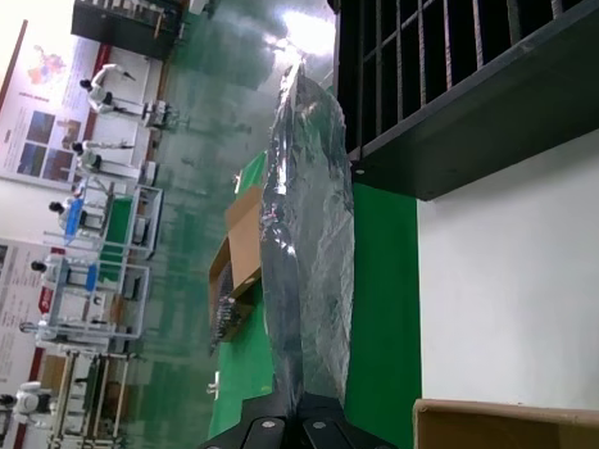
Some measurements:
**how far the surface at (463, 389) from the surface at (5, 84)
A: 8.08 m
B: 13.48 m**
A: 8.08 m

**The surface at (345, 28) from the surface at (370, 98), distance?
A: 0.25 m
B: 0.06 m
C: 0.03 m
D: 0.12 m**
D: 0.12 m

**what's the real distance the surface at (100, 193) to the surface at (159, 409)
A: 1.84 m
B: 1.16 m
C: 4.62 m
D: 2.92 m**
D: 2.92 m

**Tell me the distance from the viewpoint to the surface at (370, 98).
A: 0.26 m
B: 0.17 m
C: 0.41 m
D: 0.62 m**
D: 0.62 m

